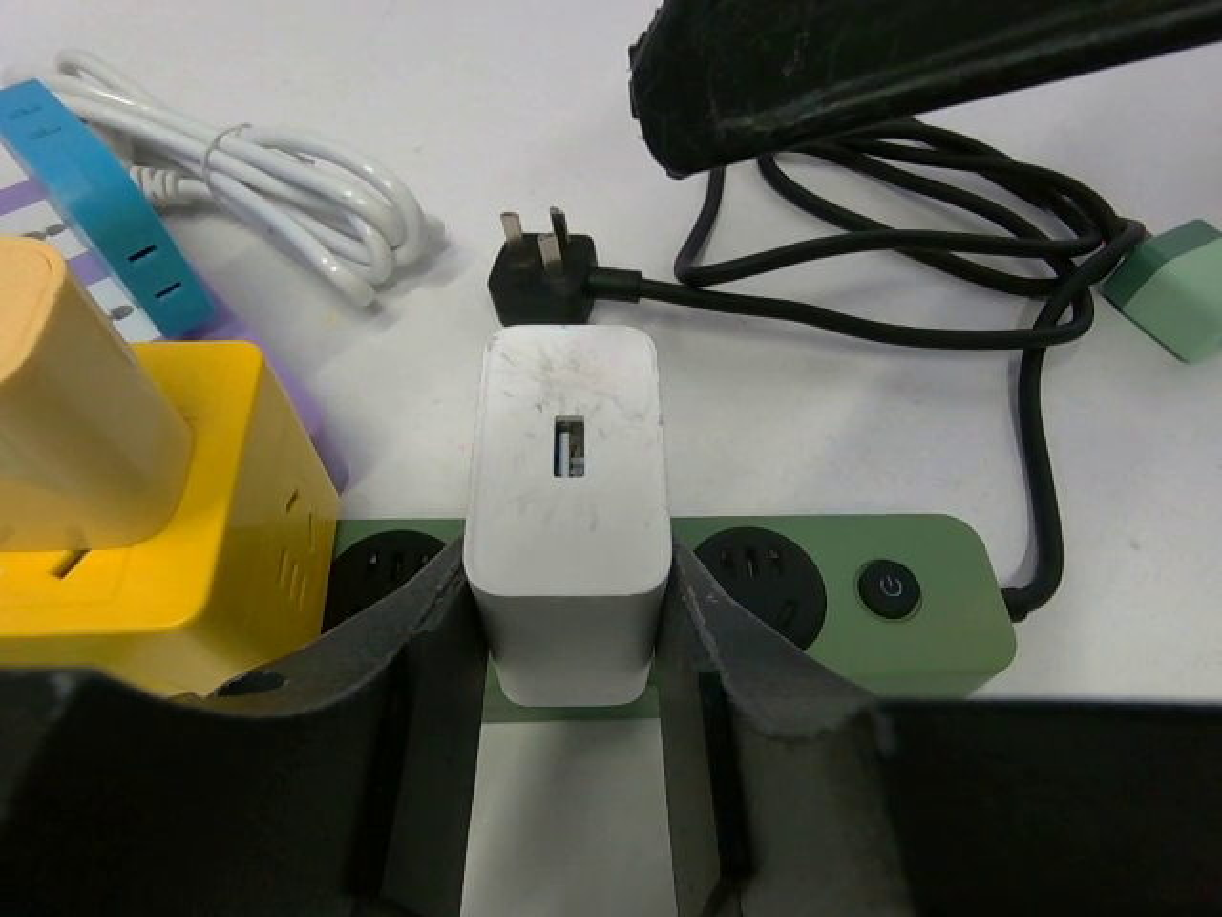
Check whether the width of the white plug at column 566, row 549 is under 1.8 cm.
nope

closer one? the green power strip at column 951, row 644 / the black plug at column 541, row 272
the green power strip

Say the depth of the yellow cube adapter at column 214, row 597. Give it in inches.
4.7 in

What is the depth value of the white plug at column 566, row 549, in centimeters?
11.2 cm

